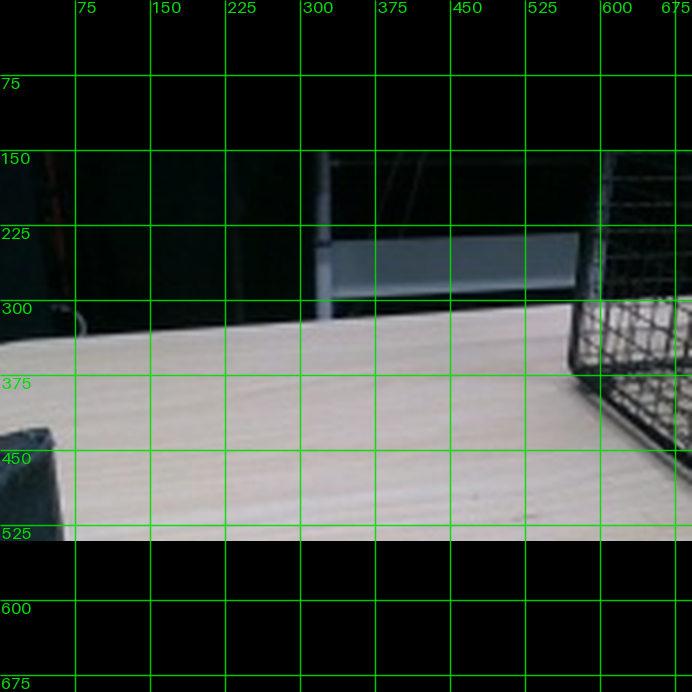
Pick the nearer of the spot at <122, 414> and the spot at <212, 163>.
The spot at <122, 414>
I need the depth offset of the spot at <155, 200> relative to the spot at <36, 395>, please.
4.4 ft
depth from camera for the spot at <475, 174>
6.8 ft
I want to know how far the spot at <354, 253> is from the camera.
6.2 ft
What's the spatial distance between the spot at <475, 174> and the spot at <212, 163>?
2.2 ft
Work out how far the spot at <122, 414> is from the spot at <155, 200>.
4.7 ft
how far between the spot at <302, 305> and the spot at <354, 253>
0.7 ft
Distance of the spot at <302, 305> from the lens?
6.6 ft
